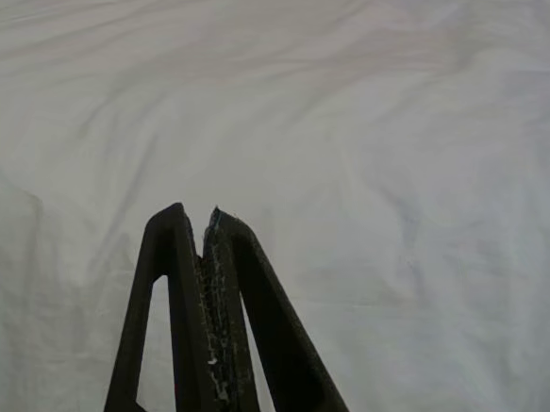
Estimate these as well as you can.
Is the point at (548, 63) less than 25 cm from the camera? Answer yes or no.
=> no
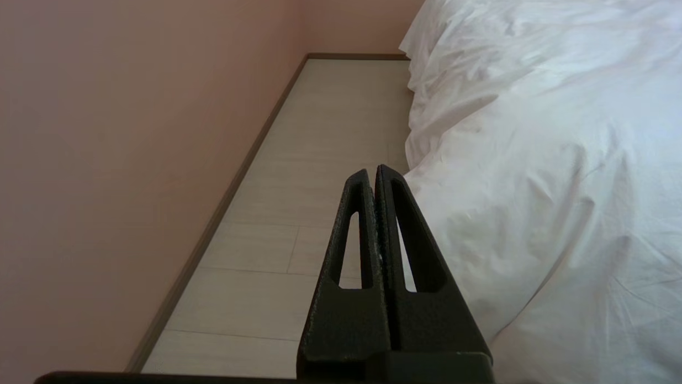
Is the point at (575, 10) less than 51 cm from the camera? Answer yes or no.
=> no
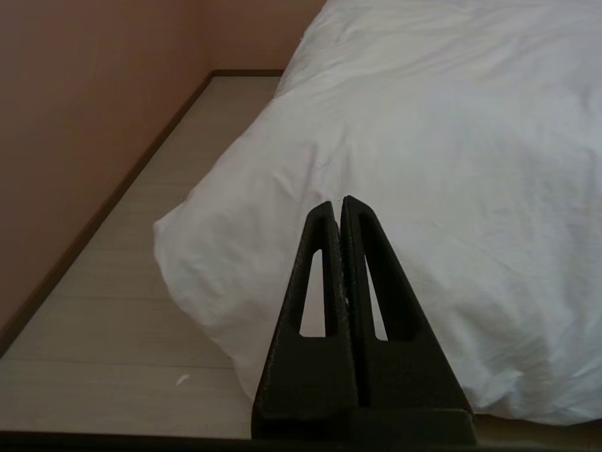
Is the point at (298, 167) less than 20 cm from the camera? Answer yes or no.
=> no
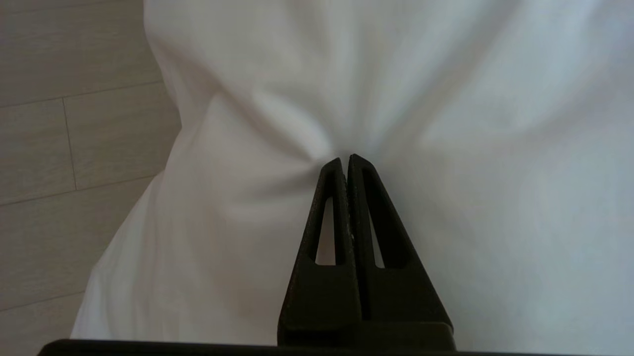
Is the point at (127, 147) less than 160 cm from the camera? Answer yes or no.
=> yes
